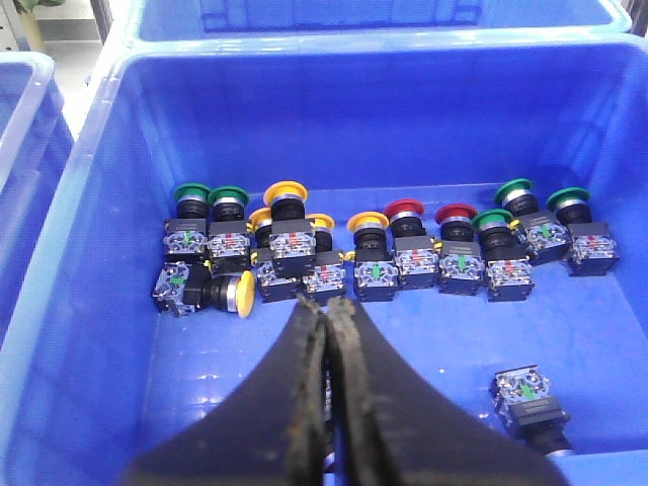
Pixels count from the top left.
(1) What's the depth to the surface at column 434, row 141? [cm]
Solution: about 46.0 centimetres
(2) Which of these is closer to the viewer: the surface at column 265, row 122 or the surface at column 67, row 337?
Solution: the surface at column 67, row 337
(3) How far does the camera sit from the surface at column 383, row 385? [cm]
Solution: about 7.6 centimetres
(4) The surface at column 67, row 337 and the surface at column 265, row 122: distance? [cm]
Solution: about 23.8 centimetres
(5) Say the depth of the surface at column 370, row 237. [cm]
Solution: about 43.7 centimetres
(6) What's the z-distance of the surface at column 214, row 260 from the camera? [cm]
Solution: about 41.7 centimetres
